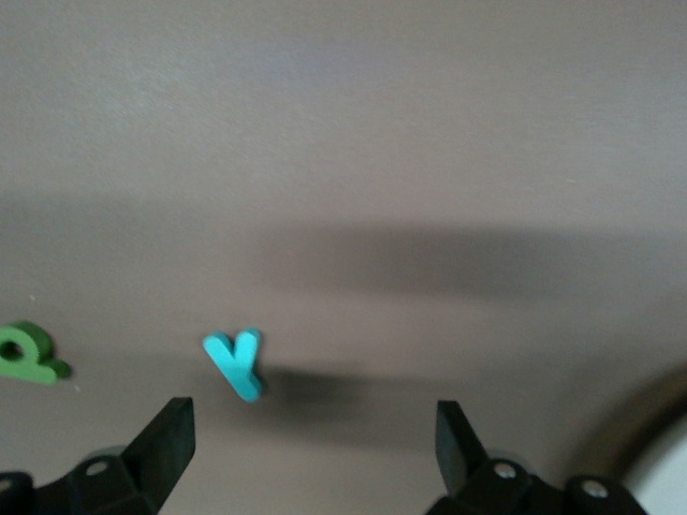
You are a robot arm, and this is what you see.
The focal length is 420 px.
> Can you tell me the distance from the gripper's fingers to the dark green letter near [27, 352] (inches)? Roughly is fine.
5in
